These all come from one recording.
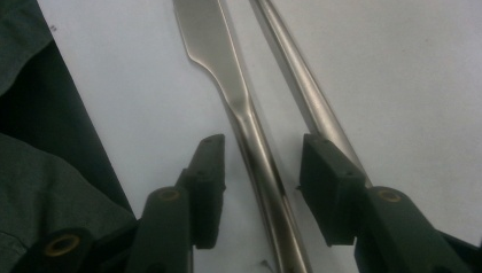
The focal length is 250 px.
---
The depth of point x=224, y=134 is 116 millimetres.
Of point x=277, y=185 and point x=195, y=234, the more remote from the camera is point x=277, y=185.
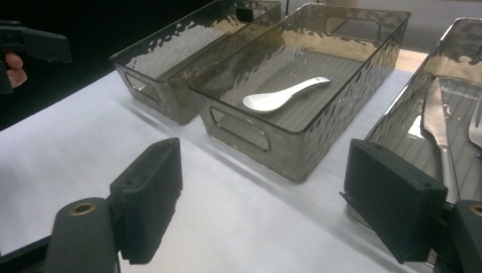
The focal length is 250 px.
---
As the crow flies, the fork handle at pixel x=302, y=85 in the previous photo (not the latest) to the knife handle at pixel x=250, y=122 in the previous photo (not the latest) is 29 millimetres.
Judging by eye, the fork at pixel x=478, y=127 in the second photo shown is 265 millimetres from the camera.
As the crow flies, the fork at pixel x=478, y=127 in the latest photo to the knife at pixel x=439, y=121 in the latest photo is 35 millimetres.
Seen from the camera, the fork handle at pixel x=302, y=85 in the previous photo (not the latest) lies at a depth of 114 millimetres.
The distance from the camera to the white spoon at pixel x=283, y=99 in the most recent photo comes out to 335 millimetres.
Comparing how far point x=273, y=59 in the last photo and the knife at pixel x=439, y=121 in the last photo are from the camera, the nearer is the knife at pixel x=439, y=121 in the last photo.
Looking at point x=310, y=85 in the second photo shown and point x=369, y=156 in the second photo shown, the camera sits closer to point x=369, y=156 in the second photo shown.
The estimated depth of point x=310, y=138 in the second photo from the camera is 220 millimetres.
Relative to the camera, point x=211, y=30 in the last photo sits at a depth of 514 millimetres.
